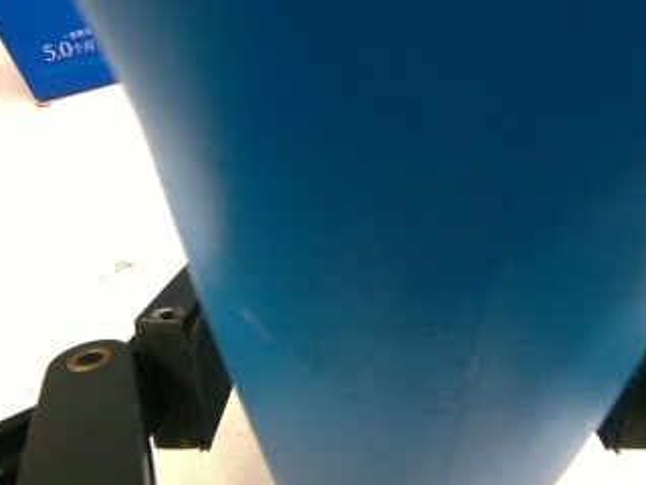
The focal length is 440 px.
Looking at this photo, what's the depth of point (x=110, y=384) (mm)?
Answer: about 63 millimetres
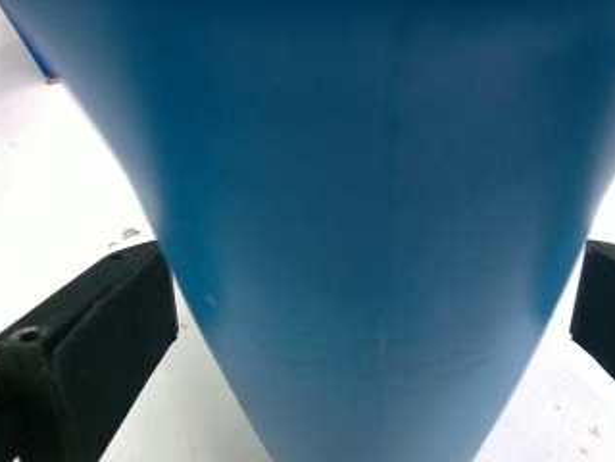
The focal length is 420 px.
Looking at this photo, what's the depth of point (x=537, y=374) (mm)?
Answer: about 147 millimetres
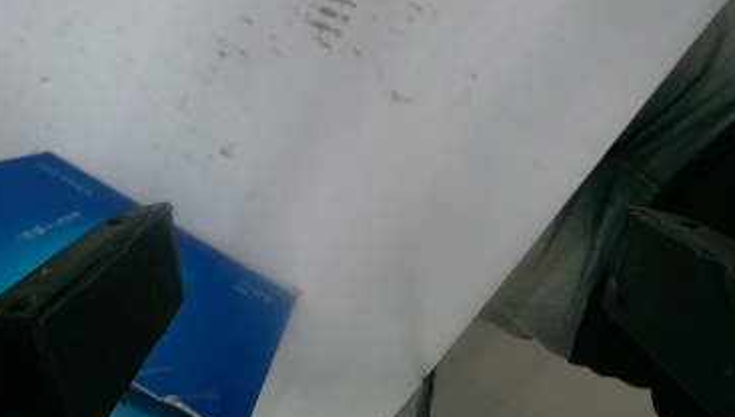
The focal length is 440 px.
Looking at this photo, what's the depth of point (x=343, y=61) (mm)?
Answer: about 328 millimetres
